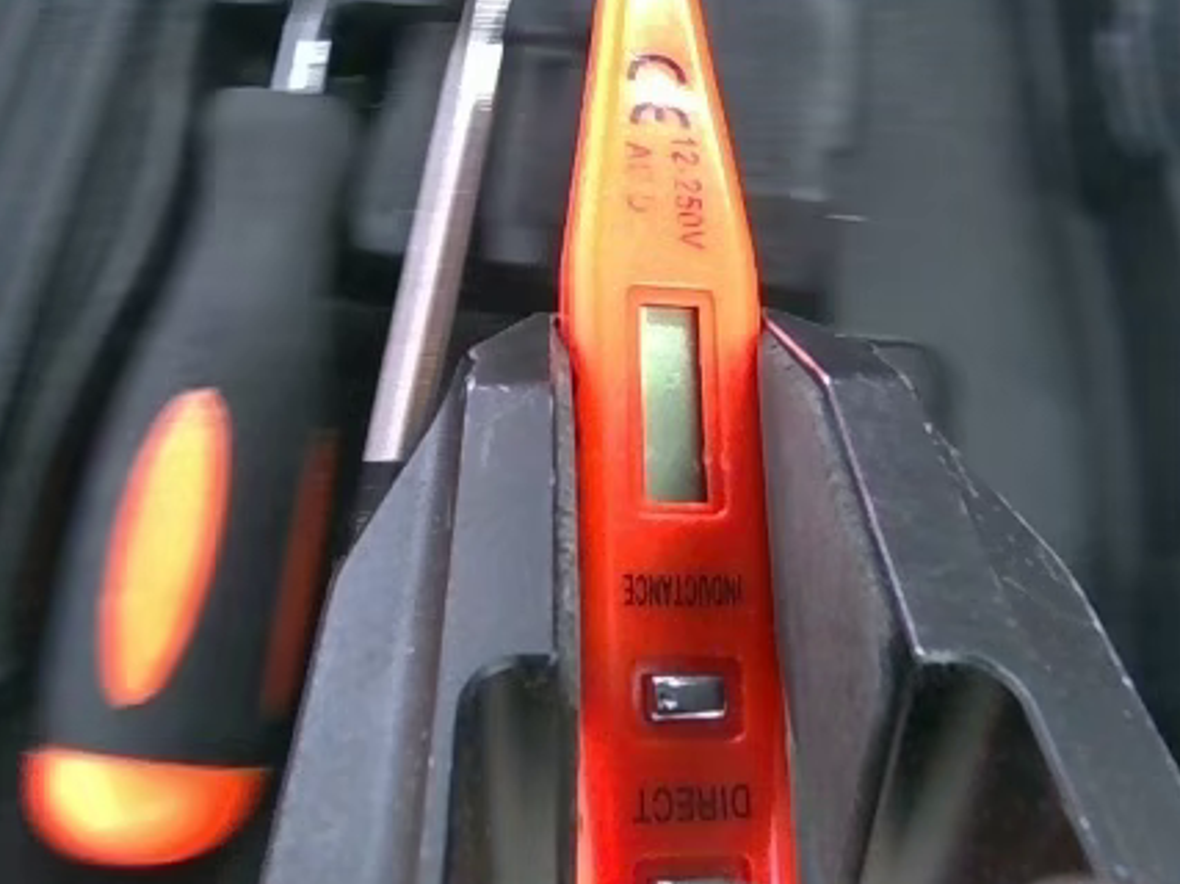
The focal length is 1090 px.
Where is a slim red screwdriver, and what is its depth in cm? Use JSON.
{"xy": [659, 321], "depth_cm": 9.2}
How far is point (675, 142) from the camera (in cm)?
10.0
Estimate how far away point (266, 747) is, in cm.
10.8
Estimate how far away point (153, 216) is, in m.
0.126
